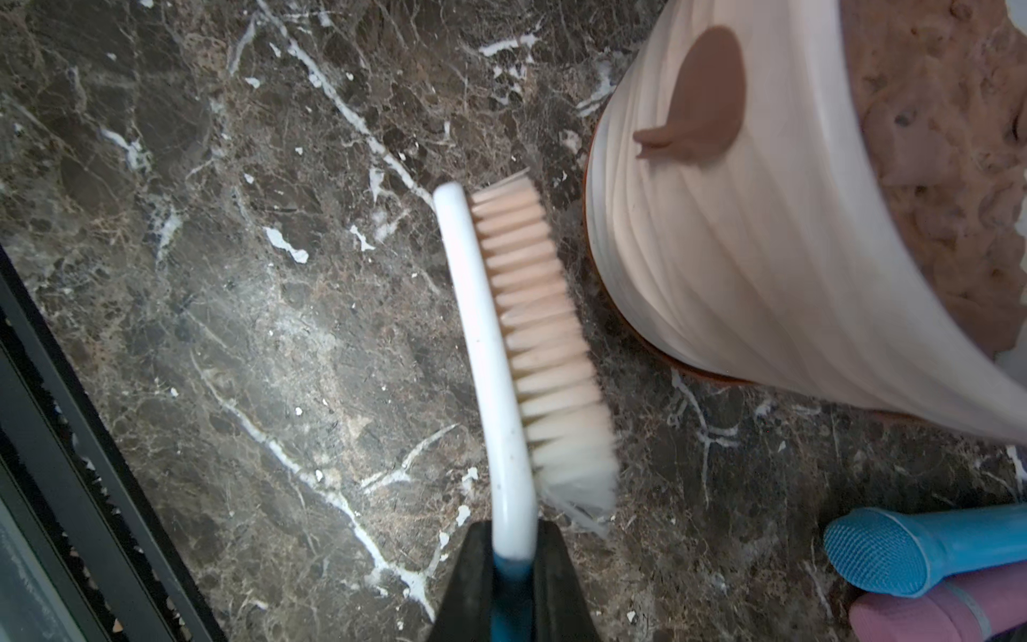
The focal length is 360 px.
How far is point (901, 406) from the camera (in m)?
0.100
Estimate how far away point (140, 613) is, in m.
0.216
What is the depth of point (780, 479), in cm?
26.5
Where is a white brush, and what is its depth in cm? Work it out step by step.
Position in the image: (488, 344)
Opposite edges: (473, 378), (589, 359)
Span in the image = sqrt((589 - 473)**2 + (378 - 359)**2) = 118 px
Actual span ~ 2.9 cm
Depth = focal length * actual span / span in the image = 360 * 2.9 / 118 = 8.8 cm
